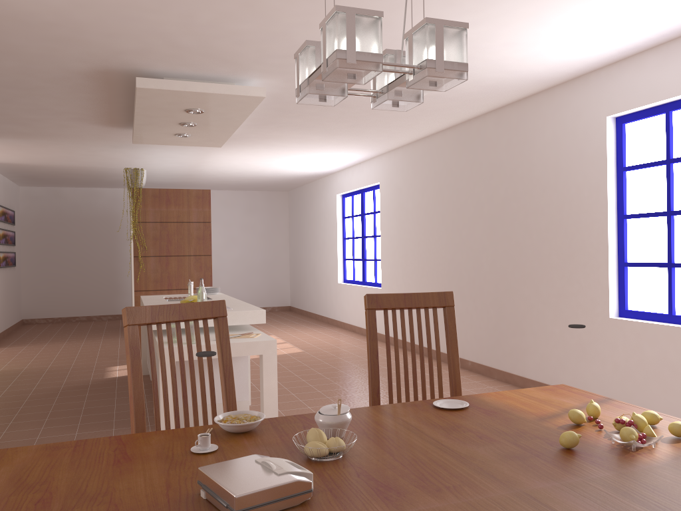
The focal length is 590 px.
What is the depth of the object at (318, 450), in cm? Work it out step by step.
Edge pixels: (304, 449), (328, 449)
Physical span ≈ 5.6 cm
Span in pixels = 328 - 304 = 24 px
Depth = focal length · physical span / span in pixels = 590 · 5.6 / 24 = 137.7 cm
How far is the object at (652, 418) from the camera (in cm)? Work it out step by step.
Edge pixels: (645, 410), (657, 424)
Physical span ≈ 5.0 cm
Span in pixels = √((657 - 645)² + (424 - 410)²) = 18 px
Depth = focal length · physical span / span in pixels = 590 · 5.0 / 18 = 163.9 cm
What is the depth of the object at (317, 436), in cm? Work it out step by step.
Edge pixels: (306, 438), (327, 438)
Physical span ≈ 5.0 cm
Span in pixels = 327 - 306 = 21 px
Depth = focal length · physical span / span in pixels = 590 · 5.0 / 21 = 140.5 cm
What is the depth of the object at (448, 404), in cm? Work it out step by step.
Edge pixels: (432, 404), (469, 404)
Physical span ≈ 11.1 cm
Span in pixels = 469 - 432 = 37 px
Depth = focal length · physical span / span in pixels = 590 · 11.1 / 37 = 177.0 cm
